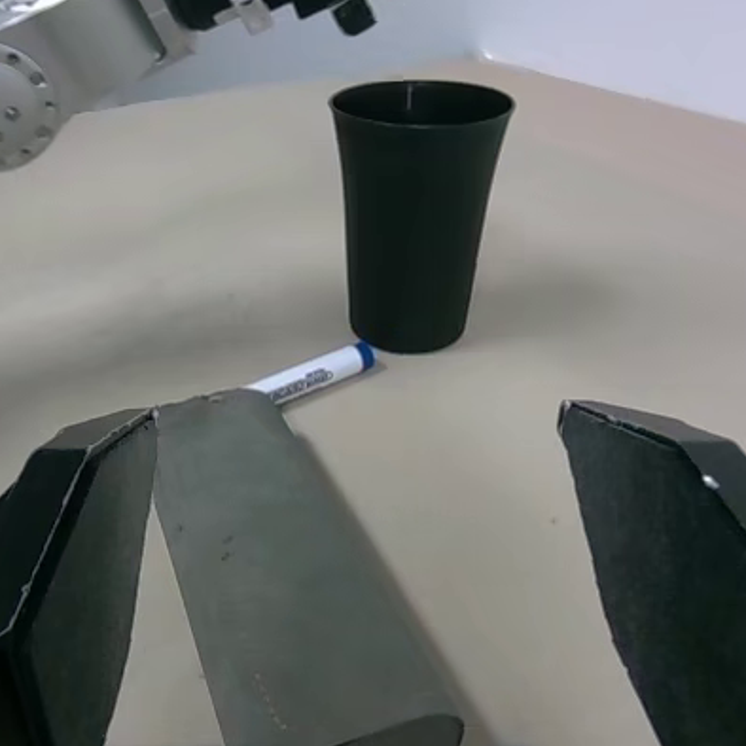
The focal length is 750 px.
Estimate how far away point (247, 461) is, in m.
0.26
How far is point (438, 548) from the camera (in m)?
0.25
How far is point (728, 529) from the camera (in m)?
0.07
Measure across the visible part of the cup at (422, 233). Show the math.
True span ≈ 12.6 cm
Opposite edges: (422, 80), (422, 353)
Span in the image = 353 − 80 = 273 px
